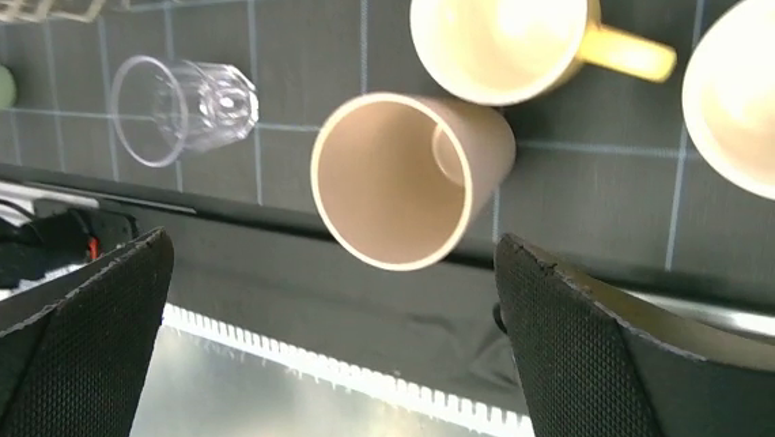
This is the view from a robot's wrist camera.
Should a centred tool travel towards or away from the left side of the frame to grab the cream mug? -> away from
Printing this photo line by line beginning at the top, would the cream mug start printing earlier than the tan cup? -> yes
If the robot was trying to centre the cream mug, did its aim overshoot to the right? -> no
